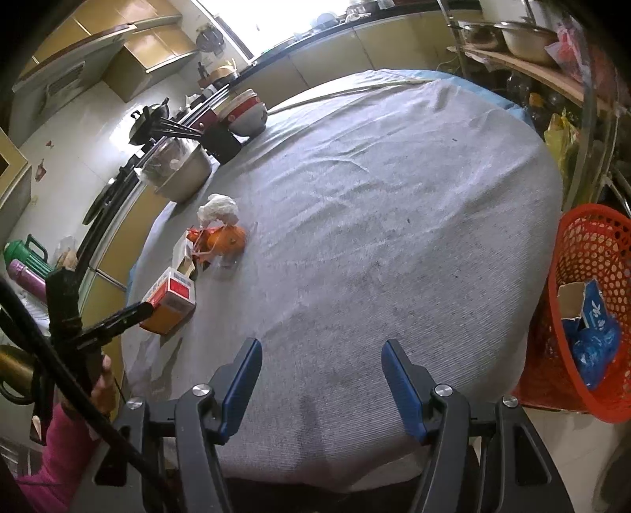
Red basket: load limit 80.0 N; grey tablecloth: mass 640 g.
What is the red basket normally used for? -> Holding or carrying items
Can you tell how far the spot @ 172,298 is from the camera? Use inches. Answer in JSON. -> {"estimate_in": 9.9}
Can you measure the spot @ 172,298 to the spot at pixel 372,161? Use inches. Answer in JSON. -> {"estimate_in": 11.2}
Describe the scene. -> A large table covered with a grey cloth stands in a kitchen, with a small box and a bag of orange fruit near its left edge. Bowls and utensils sit beyond it, and a red basket is on the right. Two dark gripper jaws with blue pads reach in from the bottom.
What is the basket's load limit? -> 80.0 N
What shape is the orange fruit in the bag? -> It is round.
